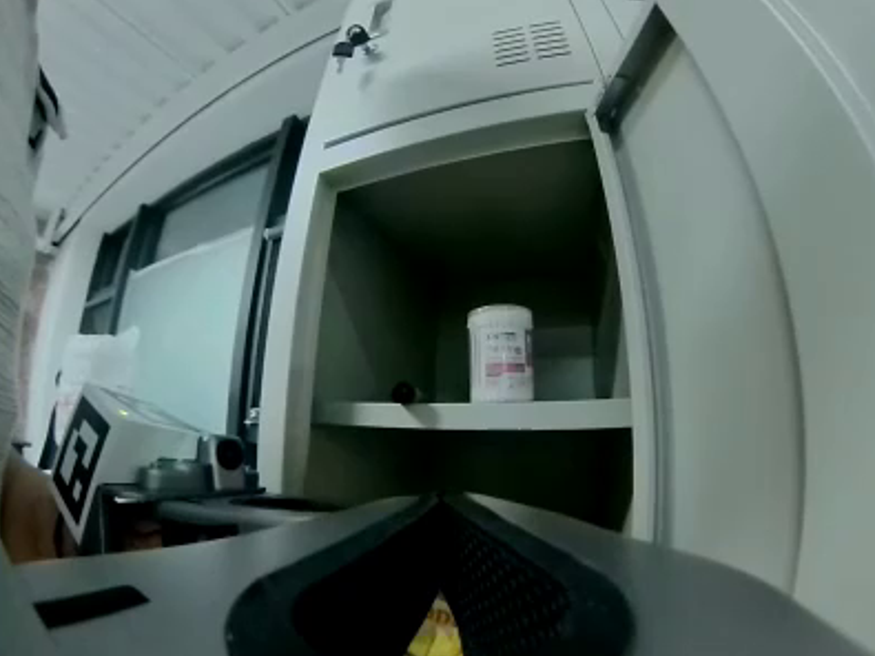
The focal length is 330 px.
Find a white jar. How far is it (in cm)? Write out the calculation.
Position in the image: (501, 331)
Edges: (499, 304), (502, 402)
Size in the image = sqrt((502 - 499)^2 + (402 - 304)^2) = 98 px
Real size ≈ 7.5 cm
Distance from the camera = focal length * real size / size in the image = 330 * 7.5 / 98 = 25.3 cm
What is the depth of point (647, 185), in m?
0.177
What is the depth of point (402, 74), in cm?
28.3
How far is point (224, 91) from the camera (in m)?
1.257
